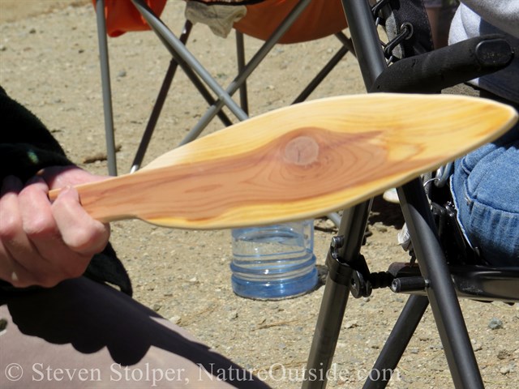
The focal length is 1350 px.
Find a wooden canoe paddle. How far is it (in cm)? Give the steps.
Position in the image: (299, 161)
Edge pixels: (53, 197), (513, 113)
Size in pixels = √((513 - 53)² + (197 - 113)²) = 468 px
Actual size ≈ 38.4 cm
Distance from the camera = focal length × actual size / size in pixels = 1350 × 38.4 / 468 = 110.8 cm
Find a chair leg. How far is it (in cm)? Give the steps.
Position in the image: (164, 96)
Edge pixels: (135, 171), (191, 23)
Size in pixels = √((191 - 135)² + (171 - 23)²) = 158 px
Actual size ≈ 31.5 cm
Distance from the camera = focal length × actual size / size in pixels = 1350 × 31.5 / 158 = 269.1 cm
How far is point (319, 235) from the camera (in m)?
2.537
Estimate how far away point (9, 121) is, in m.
1.344
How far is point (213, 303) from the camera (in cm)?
229.6
